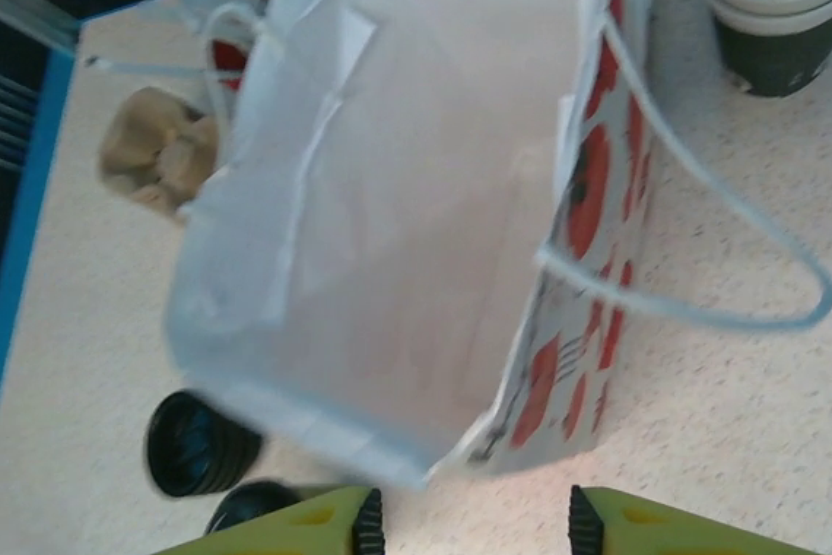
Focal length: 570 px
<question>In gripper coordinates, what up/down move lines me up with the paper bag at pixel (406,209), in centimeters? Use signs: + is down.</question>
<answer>2.9</answer>
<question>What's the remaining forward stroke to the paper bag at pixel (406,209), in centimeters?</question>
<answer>26.1</answer>
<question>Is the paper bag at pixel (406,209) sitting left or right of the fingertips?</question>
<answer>left</answer>
